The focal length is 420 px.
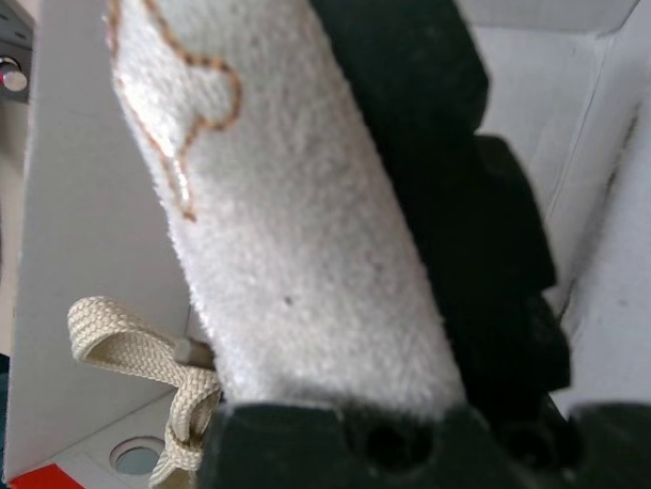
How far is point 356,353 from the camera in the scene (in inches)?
2.30

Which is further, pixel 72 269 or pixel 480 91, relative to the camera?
pixel 72 269

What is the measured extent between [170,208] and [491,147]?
48mm

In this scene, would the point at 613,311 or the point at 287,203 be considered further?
the point at 613,311

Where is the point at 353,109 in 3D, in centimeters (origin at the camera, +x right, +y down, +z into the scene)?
(0.4, -1.7, 5.5)

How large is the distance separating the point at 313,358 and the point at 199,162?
3.1 centimetres

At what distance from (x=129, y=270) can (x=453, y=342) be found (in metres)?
0.213

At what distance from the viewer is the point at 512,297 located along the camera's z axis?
61 mm

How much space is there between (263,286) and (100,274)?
0.640ft

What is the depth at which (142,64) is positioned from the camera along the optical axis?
0.055 m

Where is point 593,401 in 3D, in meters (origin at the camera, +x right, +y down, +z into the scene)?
(0.095, 0.056, 0.148)

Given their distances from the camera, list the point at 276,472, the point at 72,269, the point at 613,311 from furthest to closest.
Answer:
the point at 72,269, the point at 613,311, the point at 276,472

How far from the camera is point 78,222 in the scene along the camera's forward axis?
20.3 cm

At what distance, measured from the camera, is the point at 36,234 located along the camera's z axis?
19.2 centimetres

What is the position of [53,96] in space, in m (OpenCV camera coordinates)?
(-0.115, -0.063, 0.178)

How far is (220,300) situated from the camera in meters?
0.065

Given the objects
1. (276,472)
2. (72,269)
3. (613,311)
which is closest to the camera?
(276,472)

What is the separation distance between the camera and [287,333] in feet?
0.200

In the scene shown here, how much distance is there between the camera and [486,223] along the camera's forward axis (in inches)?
2.36

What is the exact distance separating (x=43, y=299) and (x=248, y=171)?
20.1 centimetres

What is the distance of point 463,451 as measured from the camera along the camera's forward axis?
0.054 m

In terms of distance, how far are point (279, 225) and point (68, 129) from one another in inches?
6.86
